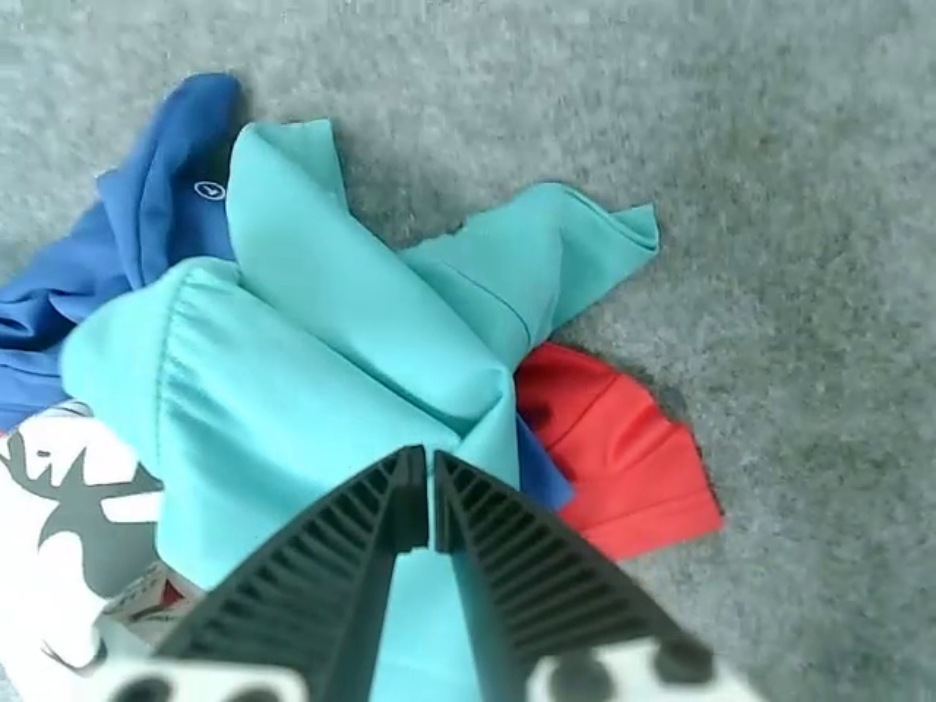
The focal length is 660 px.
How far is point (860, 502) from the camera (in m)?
0.258
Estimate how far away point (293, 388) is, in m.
0.168
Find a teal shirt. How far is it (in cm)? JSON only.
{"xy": [261, 376], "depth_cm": 16.7}
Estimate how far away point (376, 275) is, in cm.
19.4
